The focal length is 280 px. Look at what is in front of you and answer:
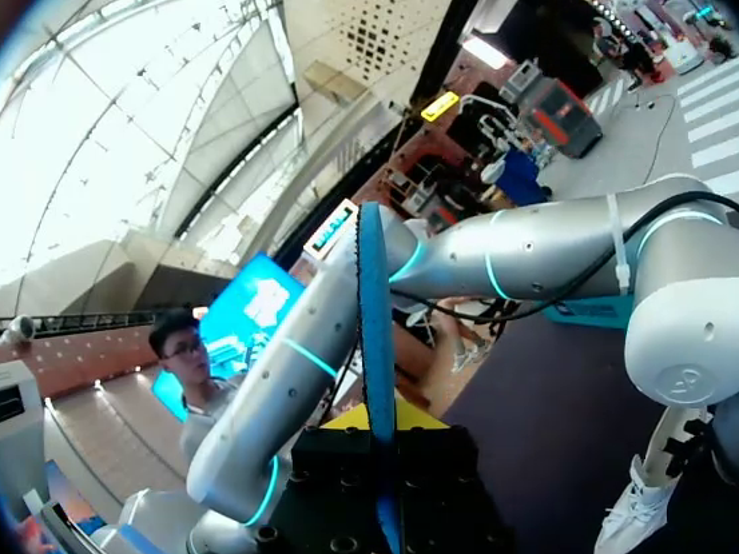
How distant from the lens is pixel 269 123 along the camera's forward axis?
16.125 ft

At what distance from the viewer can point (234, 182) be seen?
5.084 m

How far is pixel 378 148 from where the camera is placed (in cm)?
680.2

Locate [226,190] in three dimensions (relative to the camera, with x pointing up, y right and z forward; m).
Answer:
(1.799, -2.918, 5.033)

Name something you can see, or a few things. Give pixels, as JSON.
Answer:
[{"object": "shoe", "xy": [634, 509]}, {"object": "insole", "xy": [374, 315]}]

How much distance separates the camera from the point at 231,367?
1.293 meters

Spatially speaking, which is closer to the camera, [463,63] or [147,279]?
[147,279]

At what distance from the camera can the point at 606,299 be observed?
0.425 m

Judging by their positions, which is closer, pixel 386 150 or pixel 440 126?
pixel 440 126

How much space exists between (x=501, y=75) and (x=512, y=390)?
633.1 cm

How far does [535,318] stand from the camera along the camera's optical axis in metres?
0.801

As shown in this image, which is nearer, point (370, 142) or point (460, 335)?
point (460, 335)

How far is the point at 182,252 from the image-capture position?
4.816 meters

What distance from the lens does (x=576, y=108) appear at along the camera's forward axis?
2.471 metres

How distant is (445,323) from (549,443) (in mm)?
1829

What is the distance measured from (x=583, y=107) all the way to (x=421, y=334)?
3870 millimetres

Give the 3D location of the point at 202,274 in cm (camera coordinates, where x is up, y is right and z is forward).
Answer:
(11.6, -369.1, 544.4)

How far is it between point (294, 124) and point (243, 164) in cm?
142.3
